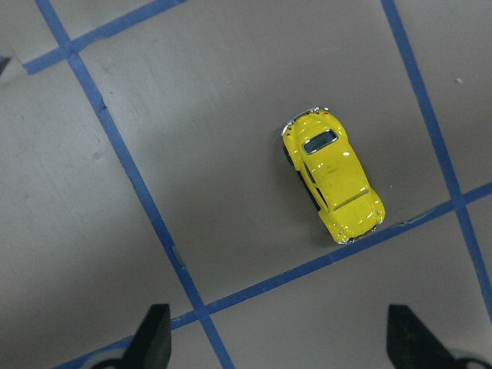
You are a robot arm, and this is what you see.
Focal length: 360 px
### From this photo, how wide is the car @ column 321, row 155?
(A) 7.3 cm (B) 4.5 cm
(B) 4.5 cm

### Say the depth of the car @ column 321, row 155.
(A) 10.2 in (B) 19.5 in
(A) 10.2 in

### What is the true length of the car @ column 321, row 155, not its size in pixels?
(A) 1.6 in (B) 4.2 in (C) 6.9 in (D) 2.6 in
(B) 4.2 in

